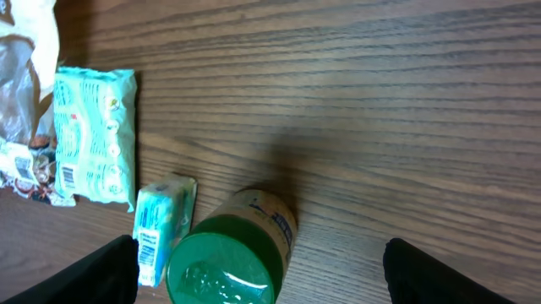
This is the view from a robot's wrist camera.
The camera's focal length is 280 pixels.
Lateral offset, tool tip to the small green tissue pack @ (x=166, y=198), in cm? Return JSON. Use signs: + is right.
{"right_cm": -7.3}
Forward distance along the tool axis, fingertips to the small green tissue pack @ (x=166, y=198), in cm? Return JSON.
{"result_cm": 9.0}
